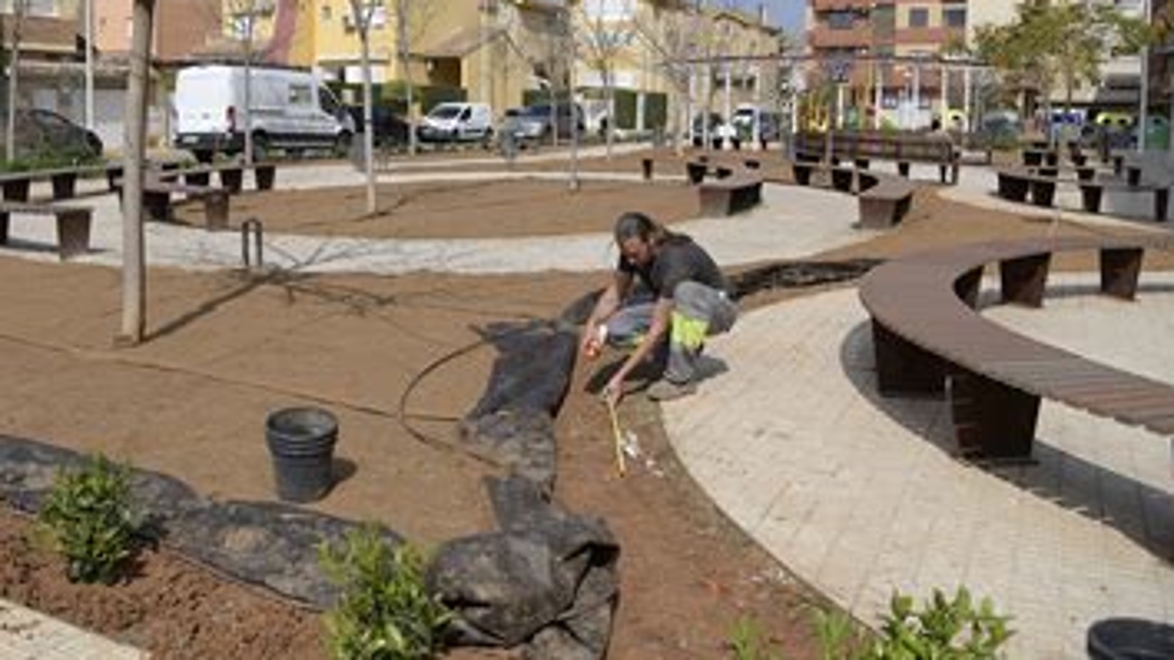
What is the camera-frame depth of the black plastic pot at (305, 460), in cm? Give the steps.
Edge pixels: (301, 405), (301, 504)
Actual size parallel to the image plane ≈ 39.0 cm
Size in the image = 504 - 405 = 99 px
Focal length ≈ 1170 px
Distance from the camera = focal length × actual size / size in the image = 1170 × 39.0 / 99 = 460.9 cm
